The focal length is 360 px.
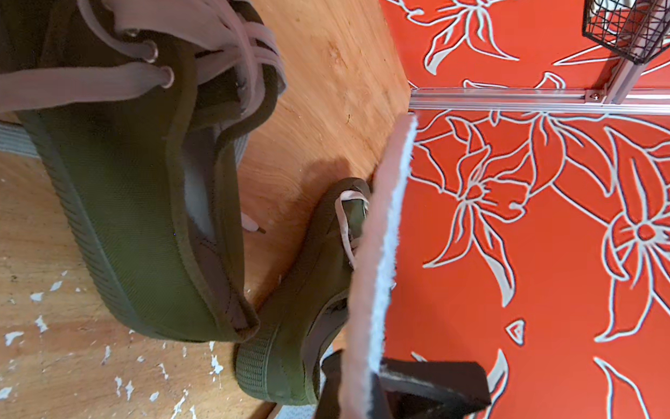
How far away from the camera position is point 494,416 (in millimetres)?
668

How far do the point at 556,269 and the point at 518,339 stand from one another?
143 mm

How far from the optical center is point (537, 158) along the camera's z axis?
2.393 feet

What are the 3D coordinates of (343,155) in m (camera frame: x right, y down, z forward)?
(0.014, -0.068, 0.482)

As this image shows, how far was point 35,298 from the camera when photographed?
177mm

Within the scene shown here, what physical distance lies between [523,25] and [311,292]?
1.776ft

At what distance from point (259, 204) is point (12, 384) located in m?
0.188

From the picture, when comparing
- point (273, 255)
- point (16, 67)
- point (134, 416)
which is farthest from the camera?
point (273, 255)

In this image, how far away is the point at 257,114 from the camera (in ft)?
0.573

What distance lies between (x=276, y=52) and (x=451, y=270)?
66.5 centimetres

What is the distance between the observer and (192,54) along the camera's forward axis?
140 mm

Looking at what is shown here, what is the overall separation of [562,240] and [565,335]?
0.162 meters

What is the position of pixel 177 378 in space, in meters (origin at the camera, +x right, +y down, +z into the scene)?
(-0.107, 0.108, 0.263)

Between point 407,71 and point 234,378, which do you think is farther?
point 407,71

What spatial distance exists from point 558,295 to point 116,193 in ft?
2.419

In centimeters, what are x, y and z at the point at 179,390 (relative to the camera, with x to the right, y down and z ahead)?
(-10.7, 11.8, 26.7)

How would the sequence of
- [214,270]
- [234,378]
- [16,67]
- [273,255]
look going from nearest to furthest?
[16,67] → [214,270] → [234,378] → [273,255]

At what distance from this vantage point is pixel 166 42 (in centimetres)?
14.0

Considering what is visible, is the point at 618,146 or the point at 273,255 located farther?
the point at 618,146

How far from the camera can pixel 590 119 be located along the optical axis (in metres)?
0.705

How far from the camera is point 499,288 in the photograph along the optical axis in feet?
2.323

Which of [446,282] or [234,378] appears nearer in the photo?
[234,378]

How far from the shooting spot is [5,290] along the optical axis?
6.54 inches
